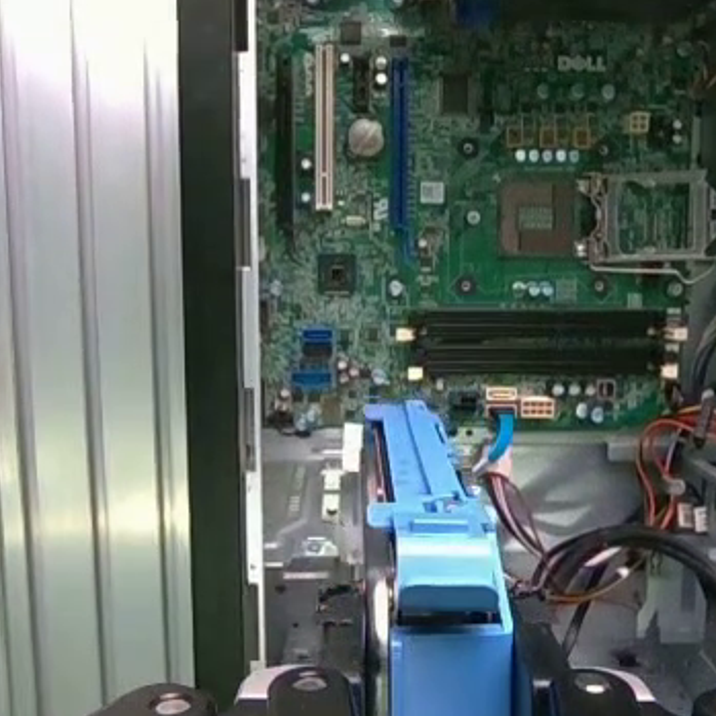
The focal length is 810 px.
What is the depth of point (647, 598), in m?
0.430
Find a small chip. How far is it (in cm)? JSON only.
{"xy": [429, 191], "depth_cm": 44.1}
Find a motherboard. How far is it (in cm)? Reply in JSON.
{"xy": [489, 204], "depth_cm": 44.4}
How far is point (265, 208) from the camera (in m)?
0.438
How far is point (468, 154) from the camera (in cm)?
44.0
